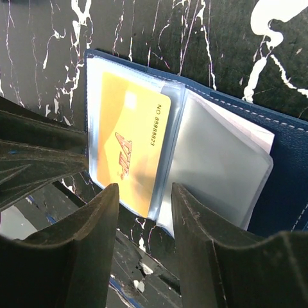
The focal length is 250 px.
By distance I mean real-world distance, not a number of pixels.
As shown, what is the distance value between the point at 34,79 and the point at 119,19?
12.9 cm

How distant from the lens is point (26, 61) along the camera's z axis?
0.24 metres

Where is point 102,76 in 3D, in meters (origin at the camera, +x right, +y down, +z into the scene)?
(-0.032, -0.049, 0.157)

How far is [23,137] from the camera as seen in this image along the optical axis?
6.71 inches

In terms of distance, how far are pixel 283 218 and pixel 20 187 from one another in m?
0.16

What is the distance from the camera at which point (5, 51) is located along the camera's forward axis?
0.851 ft

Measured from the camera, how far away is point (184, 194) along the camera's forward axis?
4.88 inches

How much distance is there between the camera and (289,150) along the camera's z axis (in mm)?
110

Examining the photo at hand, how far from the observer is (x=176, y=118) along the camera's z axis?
0.444 feet

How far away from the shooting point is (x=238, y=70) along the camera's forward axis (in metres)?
0.12

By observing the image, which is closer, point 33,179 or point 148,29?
point 148,29

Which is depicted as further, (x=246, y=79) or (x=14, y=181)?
(x=14, y=181)

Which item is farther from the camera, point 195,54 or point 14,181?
point 14,181

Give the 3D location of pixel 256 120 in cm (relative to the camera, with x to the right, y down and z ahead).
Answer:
(4.6, -1.5, 11.5)

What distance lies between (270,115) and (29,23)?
21.1 centimetres

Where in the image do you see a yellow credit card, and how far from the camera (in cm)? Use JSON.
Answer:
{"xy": [131, 144], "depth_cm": 15.8}

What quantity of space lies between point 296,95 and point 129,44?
96mm

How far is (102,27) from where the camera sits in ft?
0.52
